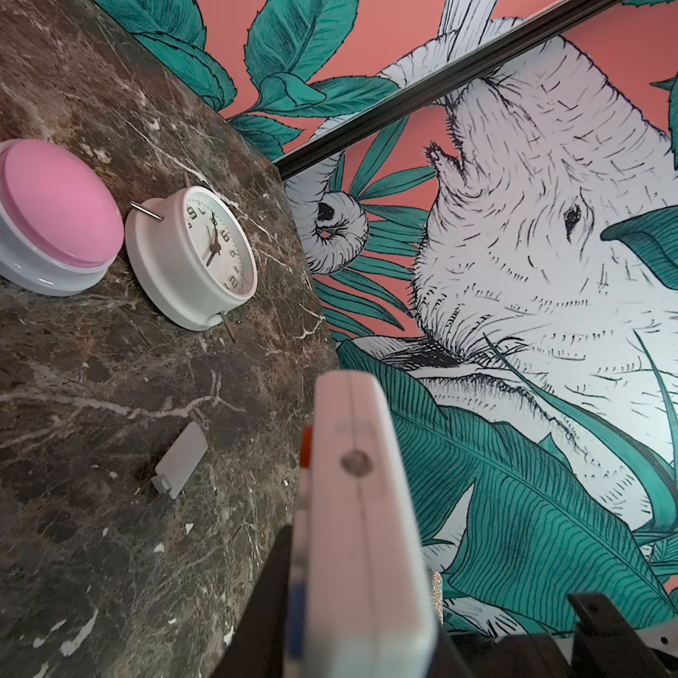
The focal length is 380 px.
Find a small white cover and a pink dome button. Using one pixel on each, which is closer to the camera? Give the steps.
Small white cover: pixel (180, 462), depth ≈ 27.1 cm
Pink dome button: pixel (39, 218), depth ≈ 20.2 cm
Compare the depths: 20.2 < 27.1
Answer: pink dome button
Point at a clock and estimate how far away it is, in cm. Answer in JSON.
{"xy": [198, 257], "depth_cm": 29.0}
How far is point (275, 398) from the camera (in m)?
0.44
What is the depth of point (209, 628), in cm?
25.8
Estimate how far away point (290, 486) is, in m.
0.41
